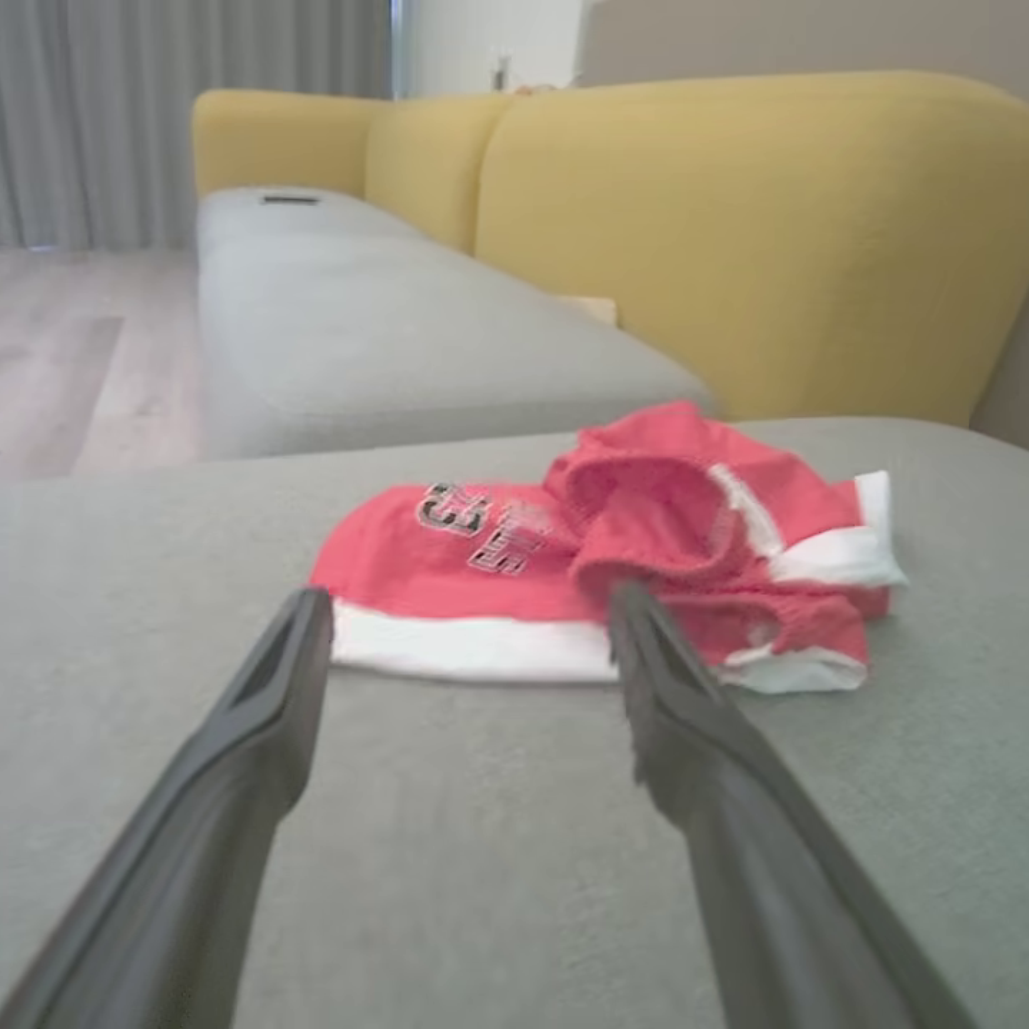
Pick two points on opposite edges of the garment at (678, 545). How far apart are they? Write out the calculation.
Real size ≈ 24.6 cm
Edge pixels: (335, 530), (892, 555)
Size in the image = √((892 − 335)² + (555 − 530)²) = 558 px
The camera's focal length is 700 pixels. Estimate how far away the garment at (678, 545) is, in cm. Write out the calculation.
Depth = focal length × real size / size in the image = 700 × 24.6 / 558 = 30.9 cm
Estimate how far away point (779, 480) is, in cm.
32.8
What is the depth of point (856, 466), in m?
0.508
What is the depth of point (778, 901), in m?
0.062
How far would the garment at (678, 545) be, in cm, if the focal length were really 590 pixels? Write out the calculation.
Depth = focal length × real size / size in the image = 590 × 24.6 / 558 = 26.0 cm
